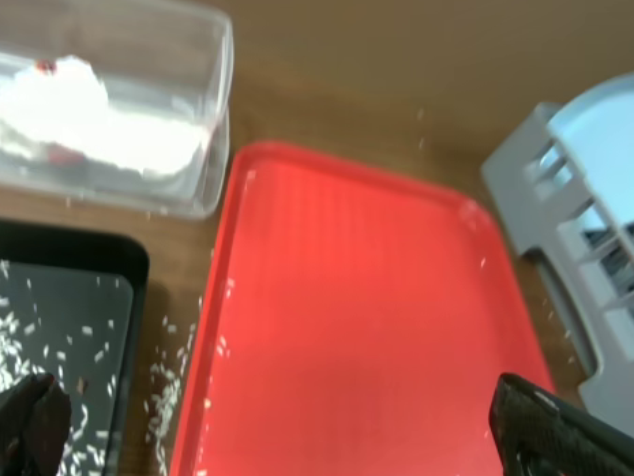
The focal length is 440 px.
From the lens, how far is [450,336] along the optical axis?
40.7 cm

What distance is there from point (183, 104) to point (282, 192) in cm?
15.4

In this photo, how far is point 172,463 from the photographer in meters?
0.26

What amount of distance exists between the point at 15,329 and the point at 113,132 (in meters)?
0.16

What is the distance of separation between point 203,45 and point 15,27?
0.19m

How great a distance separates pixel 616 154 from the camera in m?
0.50

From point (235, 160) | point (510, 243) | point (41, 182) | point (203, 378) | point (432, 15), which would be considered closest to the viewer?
point (203, 378)

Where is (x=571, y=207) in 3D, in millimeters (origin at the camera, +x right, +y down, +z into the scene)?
(256, -30, 466)

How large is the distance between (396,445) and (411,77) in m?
0.49

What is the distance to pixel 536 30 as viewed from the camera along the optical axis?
60.0 centimetres

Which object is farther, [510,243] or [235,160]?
[510,243]

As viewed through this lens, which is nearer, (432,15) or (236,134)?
(236,134)

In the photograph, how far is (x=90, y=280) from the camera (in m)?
0.32

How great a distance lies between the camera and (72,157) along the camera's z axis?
13.82 inches

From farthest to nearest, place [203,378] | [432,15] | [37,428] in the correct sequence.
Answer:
[432,15] > [203,378] > [37,428]

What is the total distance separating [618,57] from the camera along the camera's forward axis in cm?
64.2

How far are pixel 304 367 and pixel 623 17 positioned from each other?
2.012 feet

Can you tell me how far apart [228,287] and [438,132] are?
1.359ft

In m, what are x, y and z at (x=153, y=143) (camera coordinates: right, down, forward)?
(-0.129, -0.074, 0.340)

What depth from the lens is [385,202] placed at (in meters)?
0.50

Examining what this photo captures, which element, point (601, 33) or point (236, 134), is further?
point (601, 33)

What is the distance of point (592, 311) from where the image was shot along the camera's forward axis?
42.5 cm

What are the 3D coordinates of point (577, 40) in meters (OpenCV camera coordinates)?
(0.346, -0.264, 0.616)
